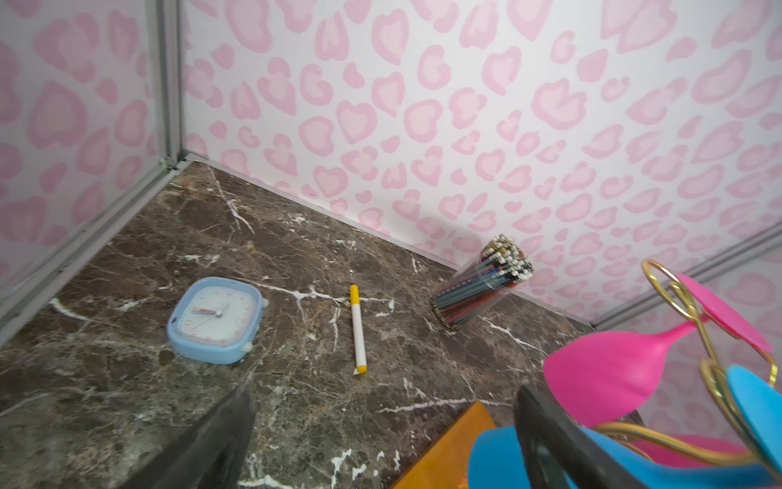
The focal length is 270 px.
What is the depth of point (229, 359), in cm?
32.3
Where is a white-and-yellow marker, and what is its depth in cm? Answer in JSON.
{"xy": [354, 287], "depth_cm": 48.7}
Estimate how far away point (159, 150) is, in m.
0.502
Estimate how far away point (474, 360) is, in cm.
52.8
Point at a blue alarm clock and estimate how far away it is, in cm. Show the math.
Pixel: (216, 316)
Edges: (175, 307), (256, 333)
Span in the image = sqrt((256 - 175)**2 + (333 - 307)**2) = 85 px
Real span ~ 9.7 cm
Depth = focal length * real span / span in the image = 270 * 9.7 / 85 = 30.8 cm
